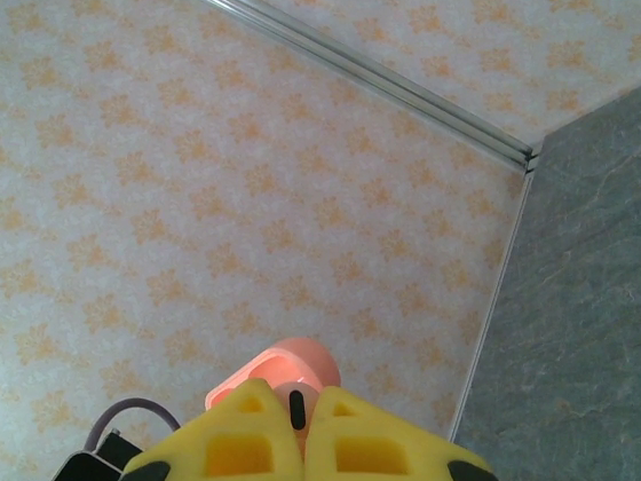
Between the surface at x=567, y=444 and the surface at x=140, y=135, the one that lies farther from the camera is the surface at x=140, y=135.
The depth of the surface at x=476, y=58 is 27.2 inches.
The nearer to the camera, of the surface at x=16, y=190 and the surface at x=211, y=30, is the surface at x=16, y=190.
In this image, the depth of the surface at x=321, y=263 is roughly 28.7 inches.
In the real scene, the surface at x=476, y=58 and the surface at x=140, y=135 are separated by 21.0 inches, point to point.
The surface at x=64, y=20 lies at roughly 27.2 inches from the camera.
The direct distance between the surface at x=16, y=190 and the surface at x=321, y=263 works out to 18.4 inches.
